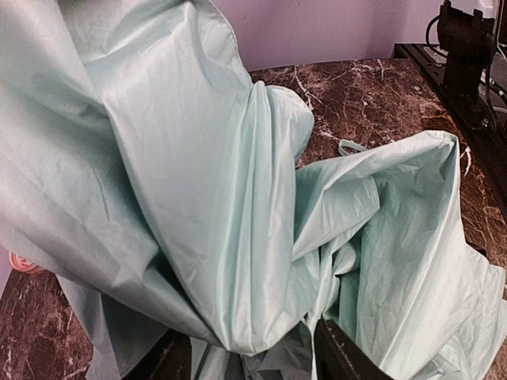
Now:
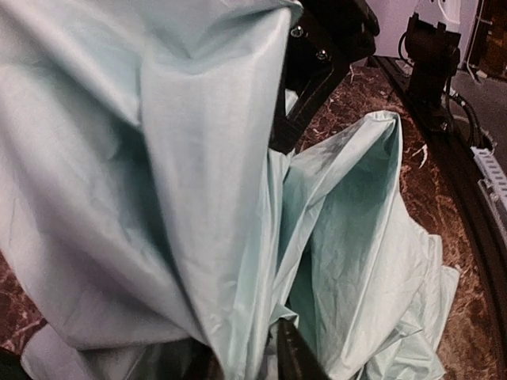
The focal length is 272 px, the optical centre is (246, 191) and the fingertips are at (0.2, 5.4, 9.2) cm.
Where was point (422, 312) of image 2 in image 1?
[473, 345]
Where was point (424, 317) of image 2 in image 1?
[473, 350]
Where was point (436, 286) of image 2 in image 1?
[492, 321]
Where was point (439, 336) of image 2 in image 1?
[484, 372]
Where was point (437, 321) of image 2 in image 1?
[485, 358]
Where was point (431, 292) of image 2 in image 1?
[485, 326]
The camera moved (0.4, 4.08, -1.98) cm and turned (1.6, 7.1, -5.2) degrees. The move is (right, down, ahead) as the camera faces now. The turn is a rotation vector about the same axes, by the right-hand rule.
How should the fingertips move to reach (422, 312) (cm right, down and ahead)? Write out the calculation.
Match in image 1: (473, 345)
Lens distortion: too large to triangulate
Depth ≈ 17.1 cm
Right of the camera ≈ 14.1 cm
Down from the camera ≈ 9.7 cm
From the fingertips = (right, down, depth) - fingertips = (14.1, 9.7, 17.1) - (0.2, 5.4, 9.2) = (13.9, 4.3, 7.9) cm
Would closing now pinch that exact spot? no
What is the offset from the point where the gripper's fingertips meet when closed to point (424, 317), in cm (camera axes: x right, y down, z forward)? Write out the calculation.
Match in image 1: (473, 350)
Lens distortion: too large to triangulate
Depth ≈ 16.9 cm
Right of the camera ≈ 14.2 cm
Down from the camera ≈ 10.1 cm
From the fingertips = (right, down, depth) - fingertips = (14.2, 10.1, 16.9) - (0.2, 5.4, 9.2) = (14.0, 4.7, 7.7) cm
Would closing now pinch that exact spot? no
